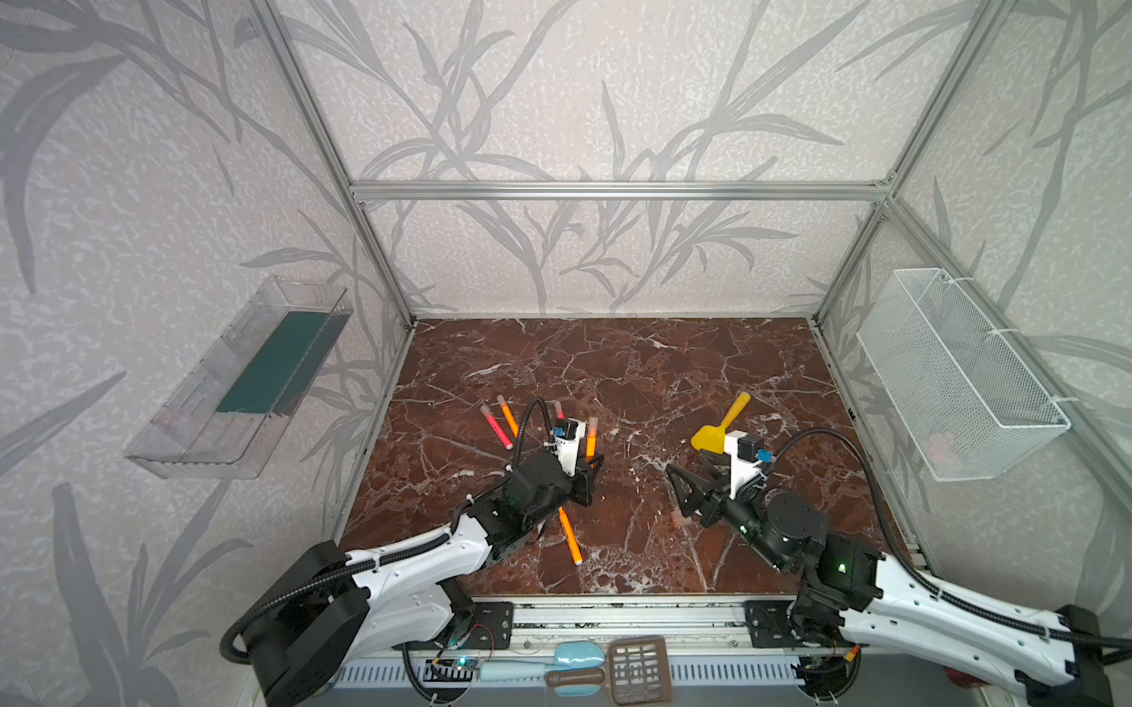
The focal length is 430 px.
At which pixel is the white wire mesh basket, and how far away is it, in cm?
(974, 403), 63.4 cm
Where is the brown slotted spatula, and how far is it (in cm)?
(637, 671), 71.5 cm
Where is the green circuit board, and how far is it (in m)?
(461, 668), 0.721 m
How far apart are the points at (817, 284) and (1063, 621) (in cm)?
88.3
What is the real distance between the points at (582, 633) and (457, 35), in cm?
106.6
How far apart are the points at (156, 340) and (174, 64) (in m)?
0.376
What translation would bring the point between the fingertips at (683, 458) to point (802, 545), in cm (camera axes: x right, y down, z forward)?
11.2, 6.7, -17.3
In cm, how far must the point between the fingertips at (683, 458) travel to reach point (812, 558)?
23.0
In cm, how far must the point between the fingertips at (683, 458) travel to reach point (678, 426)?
31.0
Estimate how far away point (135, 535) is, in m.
0.544
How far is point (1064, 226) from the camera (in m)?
0.636
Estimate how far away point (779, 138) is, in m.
0.910
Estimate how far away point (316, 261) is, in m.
0.893
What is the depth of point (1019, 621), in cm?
47.4
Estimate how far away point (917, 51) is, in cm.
78.6
